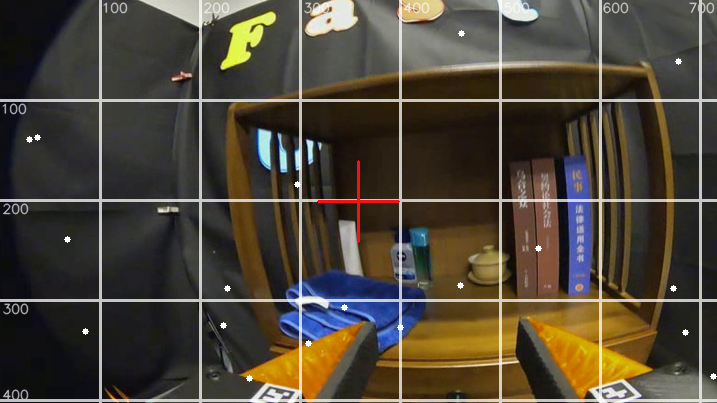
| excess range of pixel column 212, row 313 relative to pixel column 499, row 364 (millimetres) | 941 |
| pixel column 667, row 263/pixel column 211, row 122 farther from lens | pixel column 211, row 122 |
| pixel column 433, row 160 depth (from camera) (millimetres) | 625 |
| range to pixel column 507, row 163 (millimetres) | 565 |
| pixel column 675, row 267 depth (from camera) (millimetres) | 481 |
